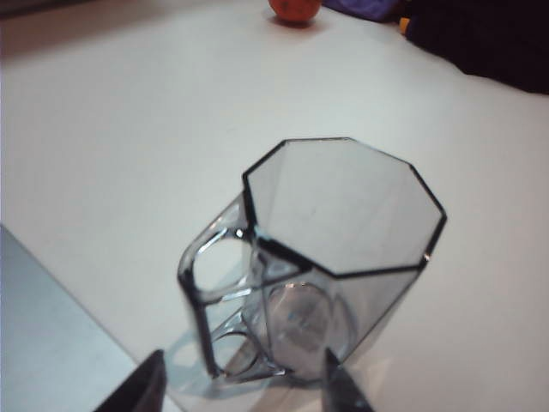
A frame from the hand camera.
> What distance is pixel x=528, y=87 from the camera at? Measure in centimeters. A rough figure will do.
about 48cm
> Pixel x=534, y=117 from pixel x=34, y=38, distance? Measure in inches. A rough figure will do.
about 23in
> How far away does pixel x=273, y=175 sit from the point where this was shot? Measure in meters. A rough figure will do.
about 0.18m
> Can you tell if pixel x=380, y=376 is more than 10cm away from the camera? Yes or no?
yes
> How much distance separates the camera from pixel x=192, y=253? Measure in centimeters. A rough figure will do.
about 14cm
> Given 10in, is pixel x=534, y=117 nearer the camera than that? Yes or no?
no
